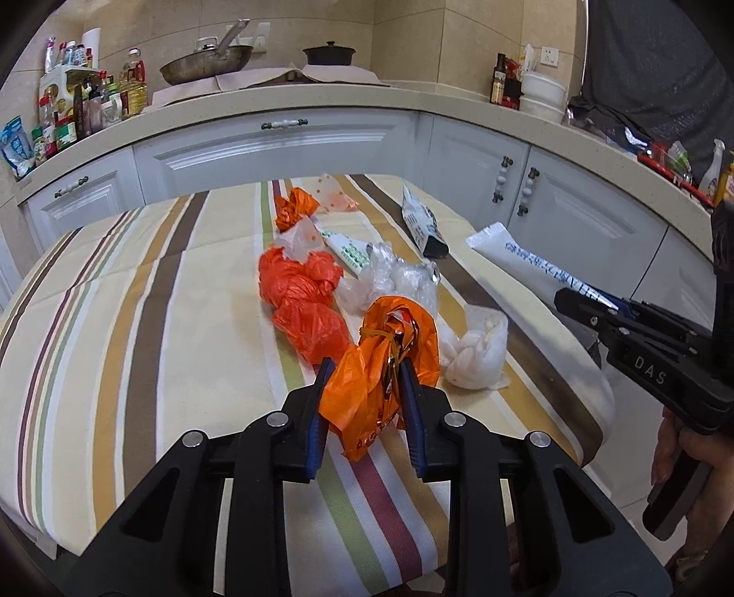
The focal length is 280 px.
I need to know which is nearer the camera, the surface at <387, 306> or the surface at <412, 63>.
The surface at <387, 306>
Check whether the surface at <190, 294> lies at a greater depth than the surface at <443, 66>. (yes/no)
No
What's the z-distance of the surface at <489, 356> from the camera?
0.148 metres
